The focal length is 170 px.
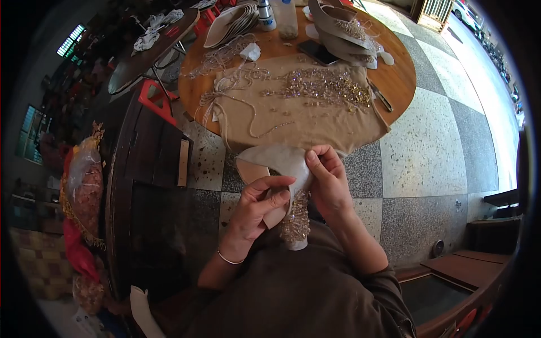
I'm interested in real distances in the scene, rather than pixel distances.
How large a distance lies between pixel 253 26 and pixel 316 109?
46.8cm

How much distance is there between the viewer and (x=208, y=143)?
1.254 meters

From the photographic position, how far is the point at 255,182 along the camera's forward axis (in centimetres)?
26.3

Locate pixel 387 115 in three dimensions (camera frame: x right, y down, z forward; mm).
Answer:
(313, -140, 350)

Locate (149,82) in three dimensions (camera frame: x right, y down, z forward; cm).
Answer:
(-94.8, -70.6, 103.1)

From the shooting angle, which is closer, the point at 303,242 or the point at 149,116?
the point at 303,242

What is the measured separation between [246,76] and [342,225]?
0.454 metres

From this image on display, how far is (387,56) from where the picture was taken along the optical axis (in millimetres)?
356

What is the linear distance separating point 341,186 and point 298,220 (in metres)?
0.087

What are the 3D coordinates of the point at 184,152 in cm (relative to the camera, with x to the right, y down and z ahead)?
(-53.4, -11.4, 104.8)

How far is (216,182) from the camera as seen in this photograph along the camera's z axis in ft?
3.899

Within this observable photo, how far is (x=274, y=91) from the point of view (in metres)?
0.424

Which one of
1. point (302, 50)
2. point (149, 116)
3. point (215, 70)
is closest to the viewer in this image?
point (302, 50)

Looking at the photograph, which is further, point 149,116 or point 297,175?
point 149,116

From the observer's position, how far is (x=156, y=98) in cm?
160.4

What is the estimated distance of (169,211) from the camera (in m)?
1.044

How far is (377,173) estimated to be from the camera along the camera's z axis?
960 mm

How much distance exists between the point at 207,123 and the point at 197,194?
0.868m

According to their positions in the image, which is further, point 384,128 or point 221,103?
point 221,103

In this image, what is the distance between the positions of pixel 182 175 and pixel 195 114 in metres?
0.673

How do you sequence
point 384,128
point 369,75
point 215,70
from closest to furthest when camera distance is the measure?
point 384,128 < point 369,75 < point 215,70

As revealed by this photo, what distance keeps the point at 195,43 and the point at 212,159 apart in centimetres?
81.8

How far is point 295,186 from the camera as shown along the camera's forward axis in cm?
25.7
